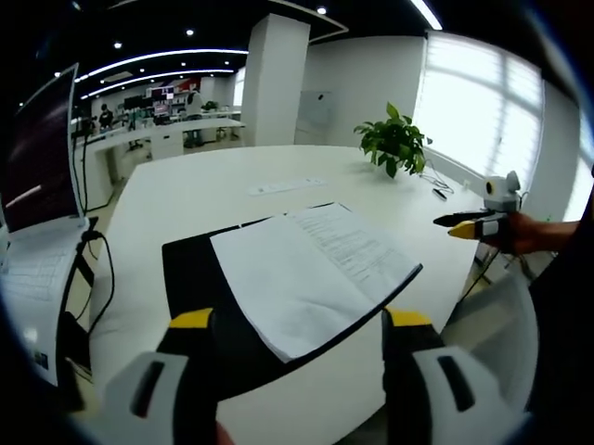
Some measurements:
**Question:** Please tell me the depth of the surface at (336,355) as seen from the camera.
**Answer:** Approx. 0.2 m

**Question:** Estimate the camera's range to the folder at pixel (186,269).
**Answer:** Approx. 0.3 m

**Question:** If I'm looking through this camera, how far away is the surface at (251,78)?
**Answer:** Approx. 2.3 m

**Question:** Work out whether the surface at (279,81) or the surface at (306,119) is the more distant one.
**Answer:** The surface at (306,119)

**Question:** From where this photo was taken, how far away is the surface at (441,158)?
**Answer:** Approx. 1.8 m

